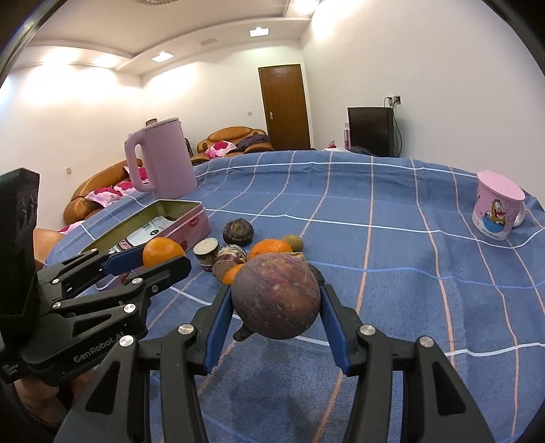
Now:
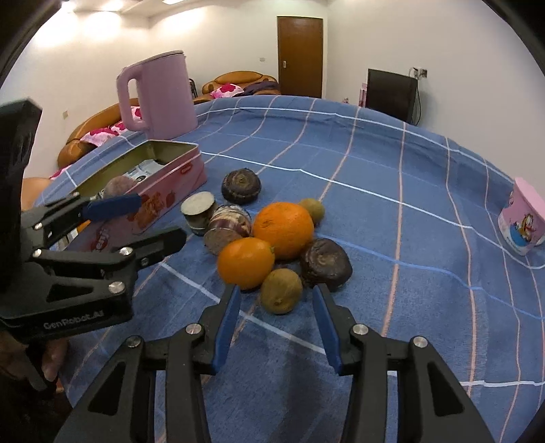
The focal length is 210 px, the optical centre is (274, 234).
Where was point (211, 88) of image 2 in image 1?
[205, 146]
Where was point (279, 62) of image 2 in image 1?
[266, 114]
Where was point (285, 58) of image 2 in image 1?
[271, 109]
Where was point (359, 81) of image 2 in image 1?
[341, 121]
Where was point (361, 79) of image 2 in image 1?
[343, 119]
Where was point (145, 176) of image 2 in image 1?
[158, 230]
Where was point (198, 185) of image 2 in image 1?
[204, 235]
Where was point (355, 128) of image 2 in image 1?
[330, 171]
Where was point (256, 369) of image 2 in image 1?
[255, 355]
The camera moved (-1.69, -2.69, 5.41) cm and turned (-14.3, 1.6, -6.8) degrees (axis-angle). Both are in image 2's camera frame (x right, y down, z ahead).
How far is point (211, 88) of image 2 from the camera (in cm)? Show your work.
Same point in image 1: (205, 146)
Lens distortion: too large to triangulate
Depth by eye ≈ 292.3 cm
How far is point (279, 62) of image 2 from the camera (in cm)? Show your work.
Same point in image 1: (266, 114)
Lens distortion: too large to triangulate
Depth by eye ≈ 301.2 cm
